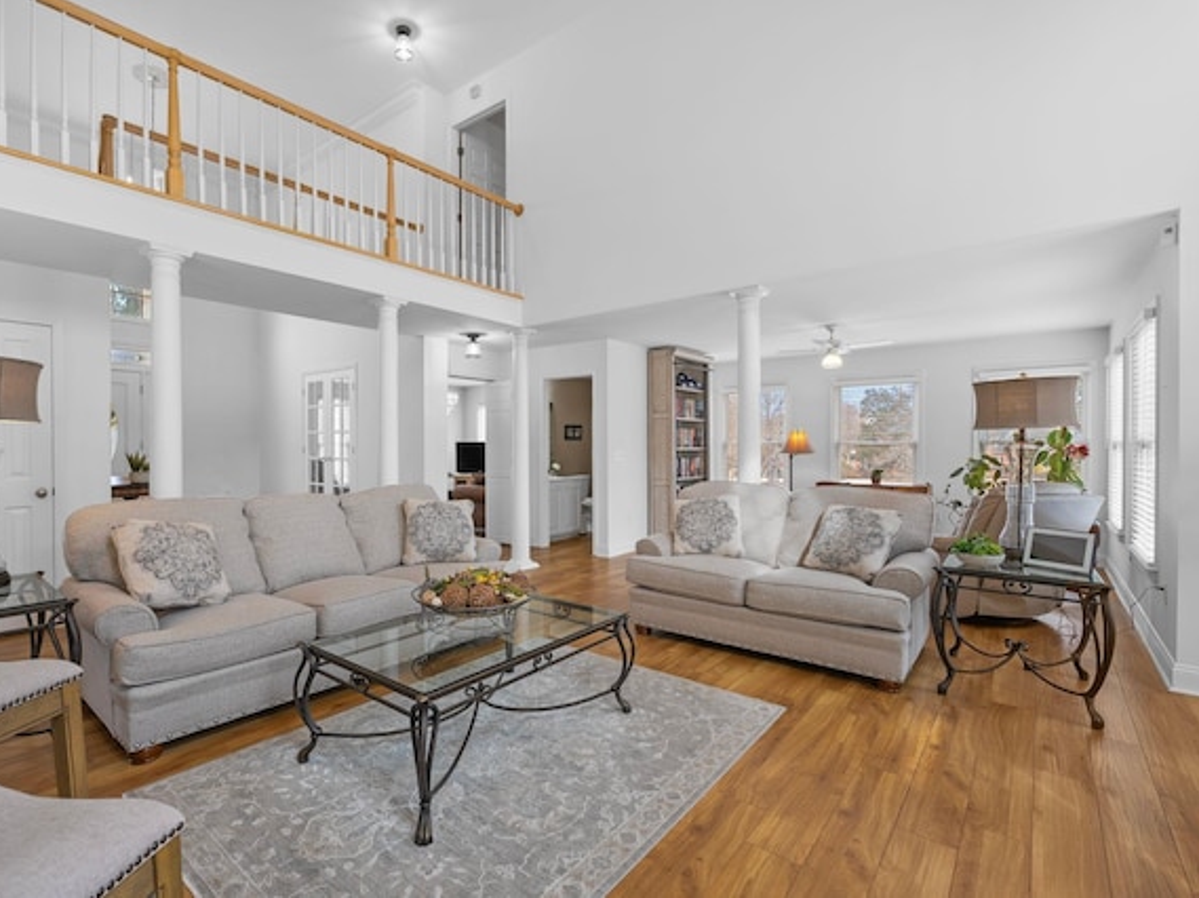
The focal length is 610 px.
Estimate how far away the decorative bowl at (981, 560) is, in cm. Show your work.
Edge pixels: (951, 555), (1005, 557)
Physical size ≈ 26.6 cm
Size in the image = sqrt((1005 - 951)^2 + (557 - 555)^2) = 54 px
Depth = focal length * physical size / size in the image = 610 * 26.6 / 54 = 300.5 cm
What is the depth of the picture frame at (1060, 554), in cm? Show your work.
Edge pixels: (1025, 548), (1095, 555)
Physical size ≈ 35.2 cm
Size in the image = sqrt((1095 - 1025)^2 + (555 - 548)^2) = 70 px
Depth = focal length * physical size / size in the image = 610 * 35.2 / 70 = 306.7 cm
